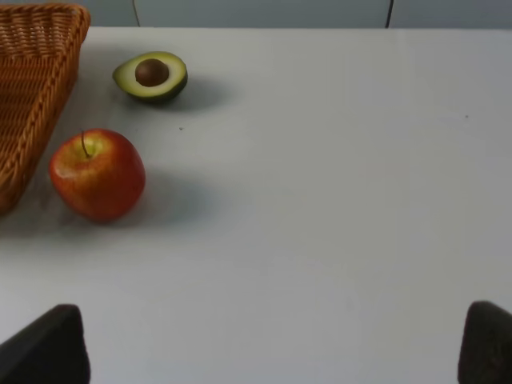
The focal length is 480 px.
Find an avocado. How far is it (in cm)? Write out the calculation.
Position in the image: (150, 76)
Endpoints: (115, 80), (186, 73)
Span in the image = sqrt((186 - 115)**2 + (80 - 73)**2) = 71 px
Physical span ~ 8.2 cm
Distance = focal length * physical span / span in the image = 480 * 8.2 / 71 = 55.4 cm
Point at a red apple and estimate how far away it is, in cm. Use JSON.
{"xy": [98, 175], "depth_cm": 41.3}
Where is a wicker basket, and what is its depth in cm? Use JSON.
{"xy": [32, 89], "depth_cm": 56.6}
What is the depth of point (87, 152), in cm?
43.5
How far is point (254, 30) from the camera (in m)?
0.643
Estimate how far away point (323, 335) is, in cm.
38.9
